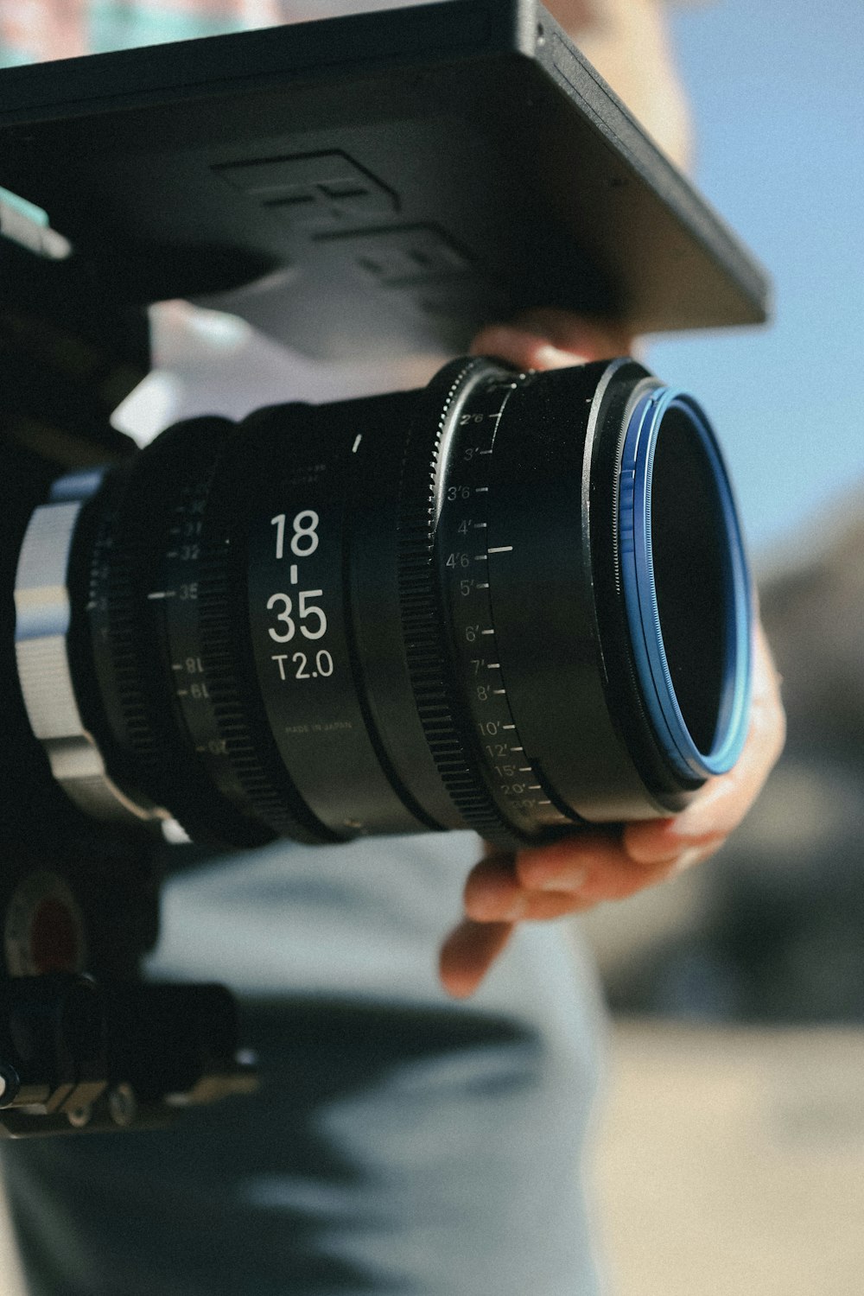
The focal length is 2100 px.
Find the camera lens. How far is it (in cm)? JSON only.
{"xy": [399, 613], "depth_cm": 39.1}
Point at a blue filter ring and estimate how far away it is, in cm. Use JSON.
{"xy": [682, 586], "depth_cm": 41.7}
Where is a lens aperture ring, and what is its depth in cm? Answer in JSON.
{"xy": [147, 637], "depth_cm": 41.5}
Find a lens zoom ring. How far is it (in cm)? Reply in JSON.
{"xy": [433, 612], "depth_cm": 38.8}
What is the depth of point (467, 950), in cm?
47.8
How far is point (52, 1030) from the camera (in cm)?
39.5
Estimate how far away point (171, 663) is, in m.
0.414
